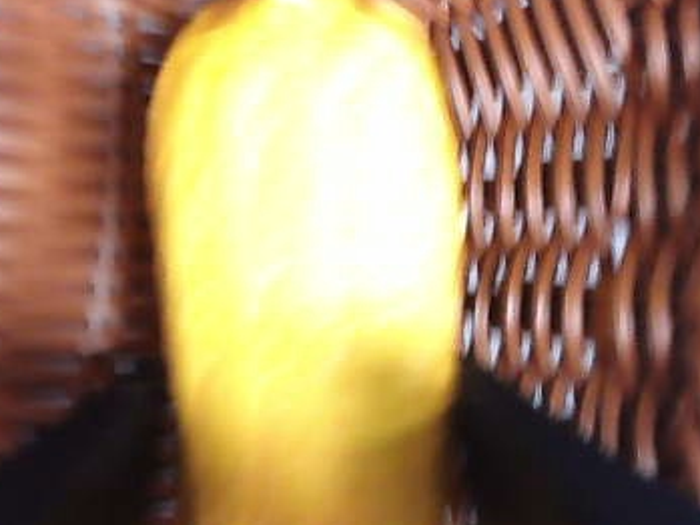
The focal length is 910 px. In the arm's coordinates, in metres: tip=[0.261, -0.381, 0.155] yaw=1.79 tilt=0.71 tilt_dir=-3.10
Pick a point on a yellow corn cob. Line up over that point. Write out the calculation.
Yellow corn cob: at (309, 301)
Spot straight below the gripper: (305, 385)
Gap right in the picture ≈ -0.003 m
Gap up in the picture ≈ 0.007 m
Picture right, in the arm's axes = (cos(yaw), sin(yaw)) = (cos(1.79), sin(1.79)) = (-0.217, 0.976)
Picture up, in the arm's axes = (-sin(yaw), cos(yaw)) = (-0.976, -0.217)
Move = gap right × picture right + gap up × picture up = -0.003 × (-0.217, 0.976) + 0.007 × (-0.976, -0.217) = (-0.006, -0.004) m
Goal = tip + move = (0.261, -0.381) + (-0.006, -0.004) = (0.255, -0.385) m
Distance to move = √((-0.006)² + (-0.004)²) = 0.007 m
Lined up before the move (within 0.02 m)? 0.007 < 0.02, so yes
